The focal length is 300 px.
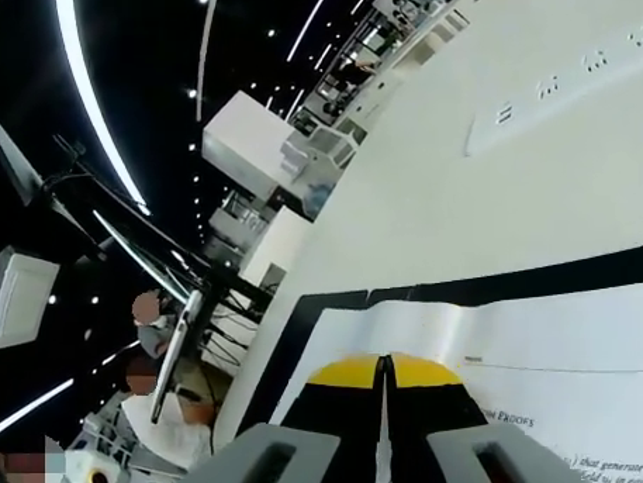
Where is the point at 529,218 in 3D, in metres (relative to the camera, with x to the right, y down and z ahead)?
(0.092, -0.009, 0.109)

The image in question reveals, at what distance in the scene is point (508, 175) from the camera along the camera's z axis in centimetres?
13.8

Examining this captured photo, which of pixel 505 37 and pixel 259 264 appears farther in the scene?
pixel 259 264

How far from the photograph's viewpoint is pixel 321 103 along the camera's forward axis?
16.283 ft

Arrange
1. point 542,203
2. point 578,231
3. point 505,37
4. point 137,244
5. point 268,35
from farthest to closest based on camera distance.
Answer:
point 268,35 > point 137,244 > point 505,37 > point 542,203 > point 578,231

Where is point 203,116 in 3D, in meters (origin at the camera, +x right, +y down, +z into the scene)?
(-1.946, -1.906, 4.152)

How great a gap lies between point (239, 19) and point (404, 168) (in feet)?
13.31

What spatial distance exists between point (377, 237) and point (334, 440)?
214mm

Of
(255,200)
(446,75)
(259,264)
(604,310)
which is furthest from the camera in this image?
(255,200)

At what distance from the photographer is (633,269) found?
51 mm

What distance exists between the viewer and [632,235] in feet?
0.18

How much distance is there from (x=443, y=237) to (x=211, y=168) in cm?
528.3

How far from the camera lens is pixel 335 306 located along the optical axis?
256mm

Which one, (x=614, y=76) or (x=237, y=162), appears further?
(x=237, y=162)

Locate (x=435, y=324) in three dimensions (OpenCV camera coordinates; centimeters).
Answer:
(4.6, 3.5, 11.4)

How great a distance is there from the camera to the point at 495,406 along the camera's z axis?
0.215ft

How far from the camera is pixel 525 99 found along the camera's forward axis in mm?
156

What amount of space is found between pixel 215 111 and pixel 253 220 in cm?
195.0

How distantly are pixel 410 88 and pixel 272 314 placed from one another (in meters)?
0.57

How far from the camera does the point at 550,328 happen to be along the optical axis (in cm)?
6.3

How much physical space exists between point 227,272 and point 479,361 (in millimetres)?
604

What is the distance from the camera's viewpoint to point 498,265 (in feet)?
0.37
